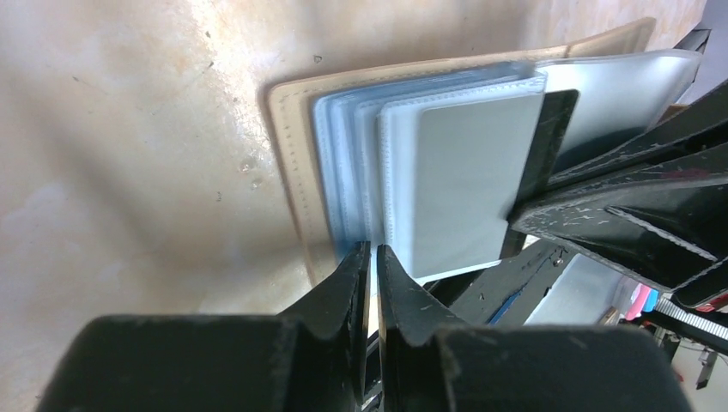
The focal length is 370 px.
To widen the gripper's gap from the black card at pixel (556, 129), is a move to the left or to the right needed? left
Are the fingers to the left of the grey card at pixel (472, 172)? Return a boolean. true
